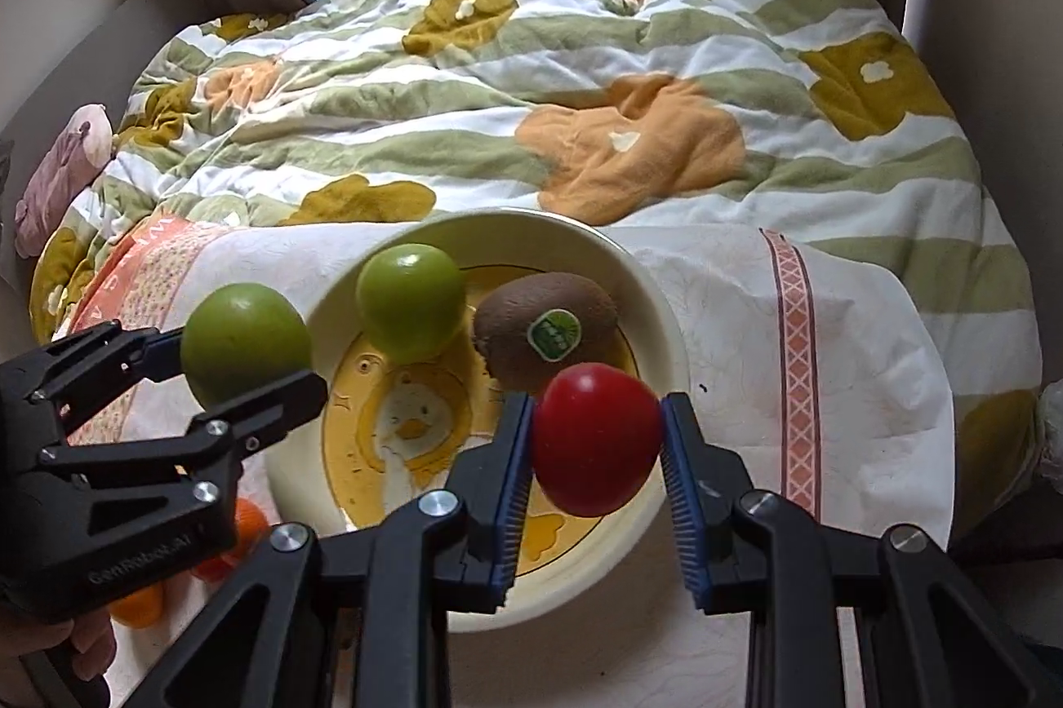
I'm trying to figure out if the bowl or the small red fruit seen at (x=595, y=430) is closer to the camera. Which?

the small red fruit

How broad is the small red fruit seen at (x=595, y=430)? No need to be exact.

3 cm

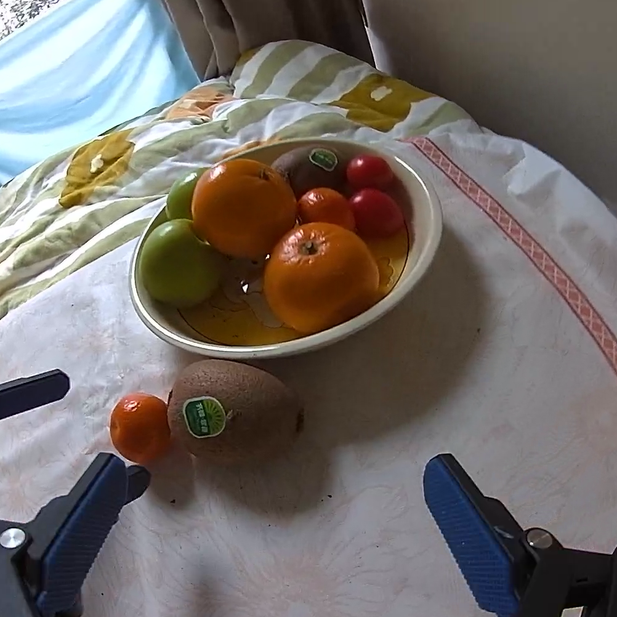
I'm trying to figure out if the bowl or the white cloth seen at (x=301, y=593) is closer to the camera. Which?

the white cloth

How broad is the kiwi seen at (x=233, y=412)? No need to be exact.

6 cm

